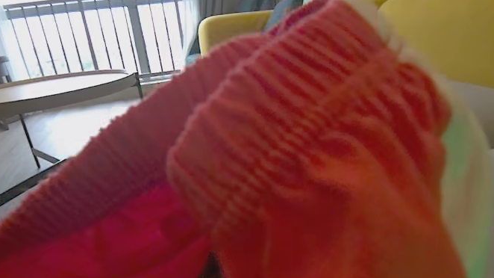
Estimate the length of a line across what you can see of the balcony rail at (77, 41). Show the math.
Physical span ≈ 151.0 cm
Edges: (18, 47), (182, 32)
Span in pixels = √((182 − 18)² + (47 − 32)²) = 165 px
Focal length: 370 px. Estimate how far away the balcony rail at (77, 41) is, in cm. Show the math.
Depth = focal length × physical span ÷ span in pixels = 370 × 151.0 ÷ 165 = 338.6 cm
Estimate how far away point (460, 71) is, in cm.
124.1
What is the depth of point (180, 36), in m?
3.75
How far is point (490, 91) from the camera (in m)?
0.98
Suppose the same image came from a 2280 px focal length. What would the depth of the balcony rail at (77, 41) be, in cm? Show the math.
Depth = focal length × physical span ÷ span in pixels = 2280 × 151.0 ÷ 165 = 2086.5 cm
